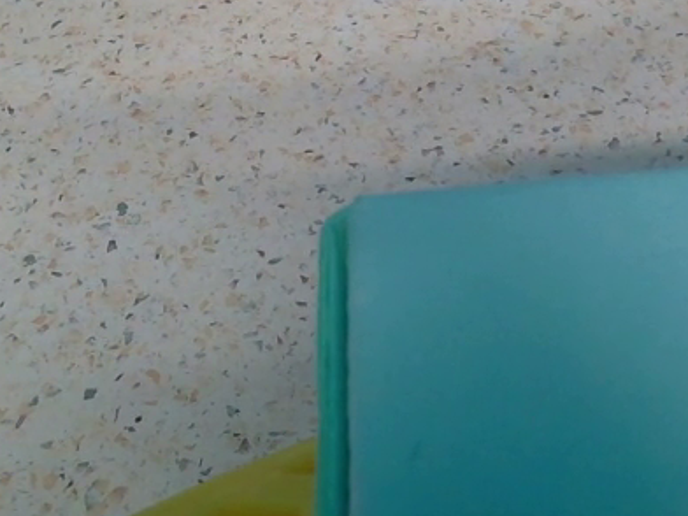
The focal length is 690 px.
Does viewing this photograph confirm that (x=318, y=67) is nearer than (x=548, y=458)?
No

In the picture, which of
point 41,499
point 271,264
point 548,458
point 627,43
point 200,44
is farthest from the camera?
point 200,44

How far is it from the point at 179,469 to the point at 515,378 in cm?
11.5

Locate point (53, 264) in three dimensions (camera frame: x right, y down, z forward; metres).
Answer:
(-0.076, 0.001, 0.182)

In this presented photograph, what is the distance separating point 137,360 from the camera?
0.538ft

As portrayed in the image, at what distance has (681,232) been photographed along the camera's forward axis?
0.168ft

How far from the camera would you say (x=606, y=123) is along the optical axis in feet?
0.591

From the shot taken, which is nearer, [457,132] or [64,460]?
[64,460]

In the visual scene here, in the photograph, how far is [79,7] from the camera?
239 millimetres

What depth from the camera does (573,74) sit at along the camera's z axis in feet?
0.628

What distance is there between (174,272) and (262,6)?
0.336ft

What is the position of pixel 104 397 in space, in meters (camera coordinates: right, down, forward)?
(-0.054, 0.032, 0.161)

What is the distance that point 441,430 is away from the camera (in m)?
0.051

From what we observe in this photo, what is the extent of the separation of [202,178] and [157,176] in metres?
0.014

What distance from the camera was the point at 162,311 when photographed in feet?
0.559

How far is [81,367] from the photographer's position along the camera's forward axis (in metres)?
0.166

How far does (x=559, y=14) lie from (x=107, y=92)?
0.468 ft

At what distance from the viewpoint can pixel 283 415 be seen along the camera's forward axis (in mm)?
152

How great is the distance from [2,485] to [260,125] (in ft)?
0.360

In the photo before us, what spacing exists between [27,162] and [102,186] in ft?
0.092

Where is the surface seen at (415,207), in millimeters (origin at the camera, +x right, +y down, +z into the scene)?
(6, -4, 55)

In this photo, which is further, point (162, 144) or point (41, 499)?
point (162, 144)

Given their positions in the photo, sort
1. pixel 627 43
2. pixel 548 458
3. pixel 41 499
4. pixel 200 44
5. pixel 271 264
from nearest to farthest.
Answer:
pixel 548 458 < pixel 41 499 < pixel 271 264 < pixel 627 43 < pixel 200 44
